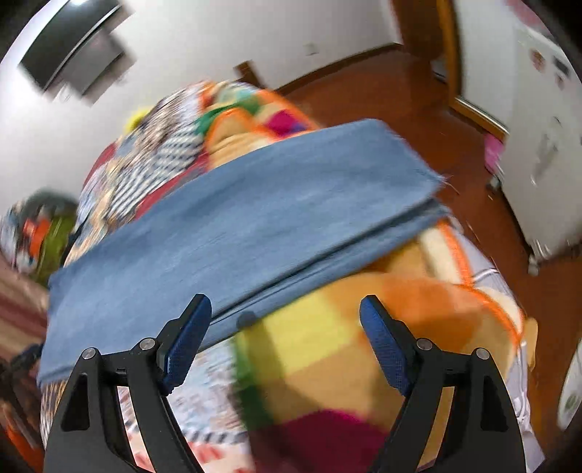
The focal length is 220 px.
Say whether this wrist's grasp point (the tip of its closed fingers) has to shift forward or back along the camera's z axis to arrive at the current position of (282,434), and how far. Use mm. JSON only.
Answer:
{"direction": "back", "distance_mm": 42}

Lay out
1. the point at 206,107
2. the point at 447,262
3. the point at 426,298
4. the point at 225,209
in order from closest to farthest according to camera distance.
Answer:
the point at 426,298 < the point at 447,262 < the point at 225,209 < the point at 206,107

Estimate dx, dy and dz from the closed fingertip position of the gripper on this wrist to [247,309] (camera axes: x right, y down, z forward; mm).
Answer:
(-26, 9, 14)

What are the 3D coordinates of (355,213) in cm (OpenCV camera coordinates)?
(5.3, -2.1, 16.1)

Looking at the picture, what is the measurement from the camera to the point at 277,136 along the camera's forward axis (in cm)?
25.9

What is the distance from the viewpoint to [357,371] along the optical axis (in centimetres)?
9.8

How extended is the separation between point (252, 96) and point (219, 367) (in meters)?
0.332

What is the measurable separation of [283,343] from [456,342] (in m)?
0.104

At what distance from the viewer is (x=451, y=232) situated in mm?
163

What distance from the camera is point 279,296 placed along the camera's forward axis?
0.141 meters

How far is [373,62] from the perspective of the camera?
1.275 metres

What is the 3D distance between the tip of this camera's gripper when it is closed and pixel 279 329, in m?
0.018

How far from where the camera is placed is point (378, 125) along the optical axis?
0.602 ft

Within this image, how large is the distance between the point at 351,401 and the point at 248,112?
33.4 cm

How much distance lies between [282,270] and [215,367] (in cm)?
8.1

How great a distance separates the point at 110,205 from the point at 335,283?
447 millimetres

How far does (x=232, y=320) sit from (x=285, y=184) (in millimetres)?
117

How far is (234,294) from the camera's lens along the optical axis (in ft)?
0.491

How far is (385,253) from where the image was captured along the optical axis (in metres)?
0.151

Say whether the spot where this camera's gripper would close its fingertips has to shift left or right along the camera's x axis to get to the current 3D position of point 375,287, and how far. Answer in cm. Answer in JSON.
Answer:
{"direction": "right", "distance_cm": 5.5}

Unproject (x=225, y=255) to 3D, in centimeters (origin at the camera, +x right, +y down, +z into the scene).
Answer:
(-4.8, 1.2, 17.5)

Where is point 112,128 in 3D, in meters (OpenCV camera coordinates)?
(-1.181, -0.772, 1.049)

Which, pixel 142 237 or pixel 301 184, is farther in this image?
pixel 142 237

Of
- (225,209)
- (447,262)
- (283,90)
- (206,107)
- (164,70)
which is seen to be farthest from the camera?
(283,90)

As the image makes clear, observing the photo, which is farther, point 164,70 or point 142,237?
point 164,70

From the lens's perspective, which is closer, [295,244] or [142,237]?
[295,244]

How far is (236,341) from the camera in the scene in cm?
13.4
